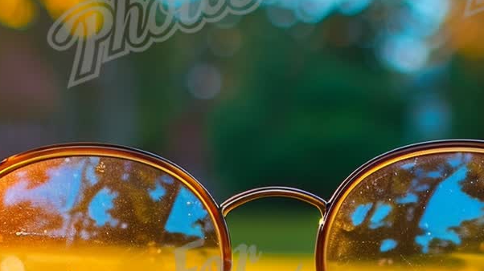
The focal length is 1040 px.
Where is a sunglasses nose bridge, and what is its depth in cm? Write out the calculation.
Position in the image: (273, 194)
Opposite edges: (223, 202), (321, 198)
Span in pixels = √((321 − 223)² + (202 − 198)²) = 98 px
Real span ≈ 1.9 cm
Distance from the camera = focal length × real span ÷ span in pixels = 1040 × 1.9 ÷ 98 = 20.2 cm
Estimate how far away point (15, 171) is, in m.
0.20
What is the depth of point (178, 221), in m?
0.20
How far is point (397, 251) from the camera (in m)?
0.21
